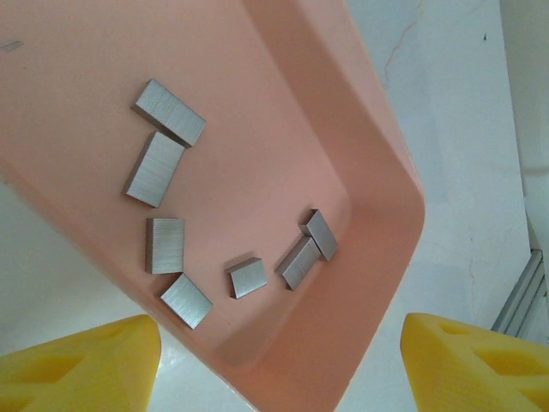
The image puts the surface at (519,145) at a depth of 47 cm.
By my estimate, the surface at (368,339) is 14 cm from the camera.
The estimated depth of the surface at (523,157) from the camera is 47 cm.
